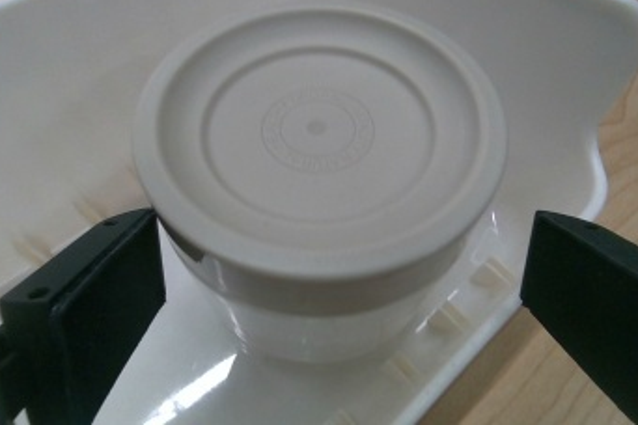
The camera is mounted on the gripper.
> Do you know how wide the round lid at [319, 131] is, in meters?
~0.073 m
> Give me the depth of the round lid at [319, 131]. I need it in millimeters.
~88 mm
